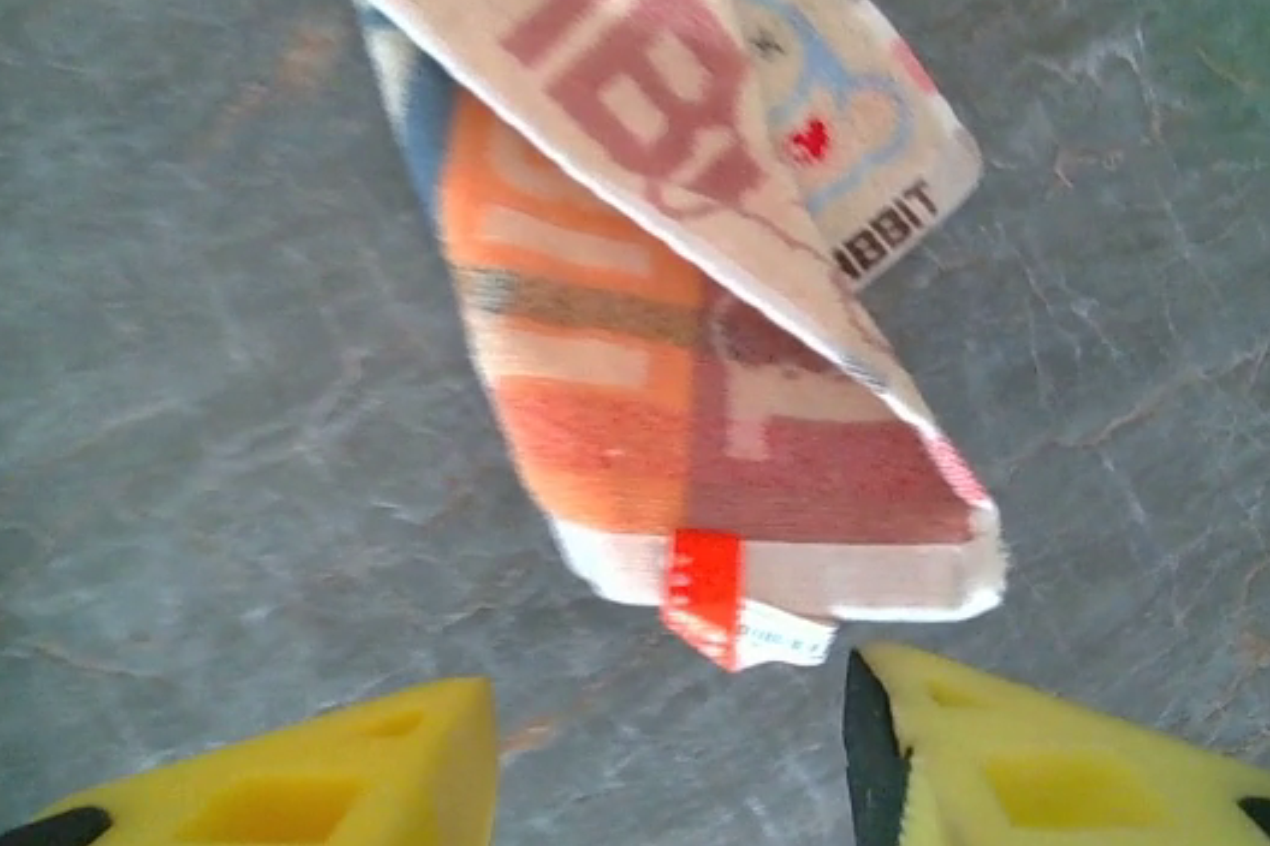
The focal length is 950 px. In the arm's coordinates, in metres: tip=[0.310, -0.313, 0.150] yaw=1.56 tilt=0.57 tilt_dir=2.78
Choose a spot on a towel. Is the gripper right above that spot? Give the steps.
Towel: at (672, 135)
Spot straight below the gripper: (565, 557)
Error right in the image ≈ 0.026 m
Error up in the image ≈ 0.095 m
Image right, in the arm's axes = (cos(yaw), sin(yaw)) = (cos(1.56), sin(1.56)) = (0.011, 1.000)
Image up, in the arm's axes = (-sin(yaw), cos(yaw)) = (-1.000, 0.011)
Move = error right × image right + error up × image up = 0.026 × (0.011, 1.000) + 0.095 × (-1.000, 0.011) = (-0.095, 0.027) m
Goal = tip + move = (0.310, -0.313) + (-0.095, 0.027) = (0.215, -0.286) m
Length of the move = √((-0.095)² + 0.027²) = 0.099 m
Lined up (within 0.02 m)? 0.099 ≥ 0.02, so no
